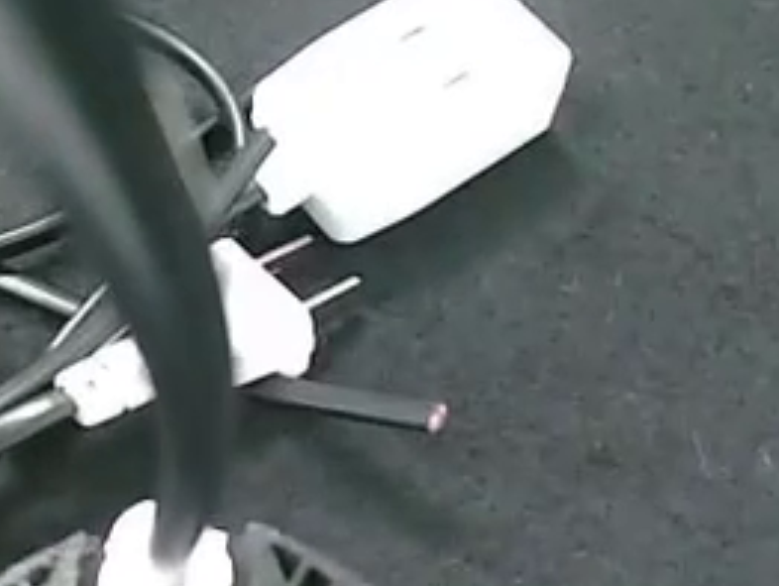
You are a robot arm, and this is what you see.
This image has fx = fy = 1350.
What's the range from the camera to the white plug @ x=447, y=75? 22.2 centimeters or so.
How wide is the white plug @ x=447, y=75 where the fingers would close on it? Just about 3.3 centimeters.
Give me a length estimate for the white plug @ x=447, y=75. Probably 5.4 centimeters.
